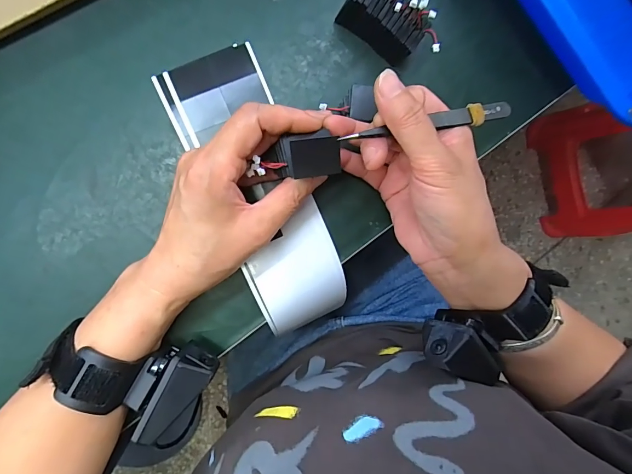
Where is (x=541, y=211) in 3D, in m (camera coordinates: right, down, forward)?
(0.670, -0.077, 1.087)

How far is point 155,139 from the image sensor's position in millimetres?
265

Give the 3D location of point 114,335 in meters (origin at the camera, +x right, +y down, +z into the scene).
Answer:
(-0.120, 0.059, 0.218)

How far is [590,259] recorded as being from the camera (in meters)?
1.122

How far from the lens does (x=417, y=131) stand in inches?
8.25

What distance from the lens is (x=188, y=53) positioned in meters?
0.265

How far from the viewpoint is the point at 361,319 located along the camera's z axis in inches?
17.57

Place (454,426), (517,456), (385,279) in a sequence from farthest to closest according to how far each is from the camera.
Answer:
(385,279) → (454,426) → (517,456)

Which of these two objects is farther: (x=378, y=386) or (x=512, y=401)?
(x=378, y=386)

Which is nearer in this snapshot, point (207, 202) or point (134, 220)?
point (207, 202)

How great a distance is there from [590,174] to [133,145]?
1.289 m

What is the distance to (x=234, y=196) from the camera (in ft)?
0.704

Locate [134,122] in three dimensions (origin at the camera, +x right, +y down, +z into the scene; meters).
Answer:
(-0.130, -0.082, 0.263)

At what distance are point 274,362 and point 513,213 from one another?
93.5cm

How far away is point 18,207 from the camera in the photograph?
10.03 inches

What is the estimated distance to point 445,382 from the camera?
0.831 feet

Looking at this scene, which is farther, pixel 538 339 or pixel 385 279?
pixel 385 279

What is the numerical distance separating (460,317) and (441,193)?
98 millimetres

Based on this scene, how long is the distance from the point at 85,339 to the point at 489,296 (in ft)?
0.823

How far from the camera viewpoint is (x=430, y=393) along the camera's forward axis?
247 mm

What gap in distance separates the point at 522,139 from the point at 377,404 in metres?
1.047

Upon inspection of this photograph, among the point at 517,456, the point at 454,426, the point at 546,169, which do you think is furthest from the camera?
the point at 546,169

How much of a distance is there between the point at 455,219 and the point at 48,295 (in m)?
0.279
